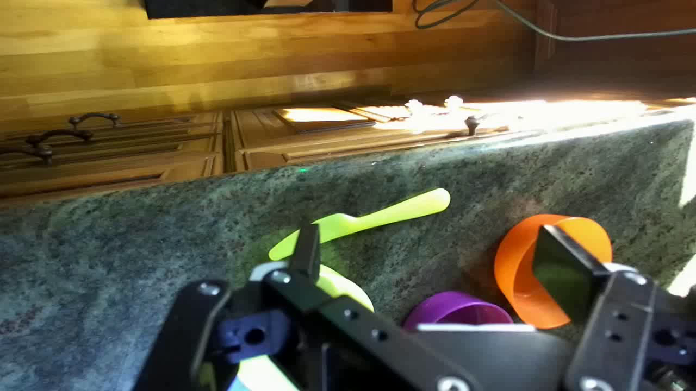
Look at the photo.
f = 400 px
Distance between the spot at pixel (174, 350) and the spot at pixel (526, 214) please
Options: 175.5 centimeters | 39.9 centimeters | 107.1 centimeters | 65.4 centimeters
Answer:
39.9 centimeters
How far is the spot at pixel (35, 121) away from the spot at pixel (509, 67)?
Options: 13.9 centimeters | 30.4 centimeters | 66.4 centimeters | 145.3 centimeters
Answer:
145.3 centimeters
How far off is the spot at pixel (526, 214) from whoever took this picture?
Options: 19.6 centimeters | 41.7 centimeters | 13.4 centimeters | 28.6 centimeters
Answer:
41.7 centimeters
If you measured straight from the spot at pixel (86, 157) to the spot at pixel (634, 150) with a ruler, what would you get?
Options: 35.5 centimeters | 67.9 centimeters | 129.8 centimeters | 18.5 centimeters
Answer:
67.9 centimeters
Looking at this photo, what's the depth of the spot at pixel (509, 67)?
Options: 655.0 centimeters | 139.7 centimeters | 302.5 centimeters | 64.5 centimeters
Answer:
139.7 centimeters
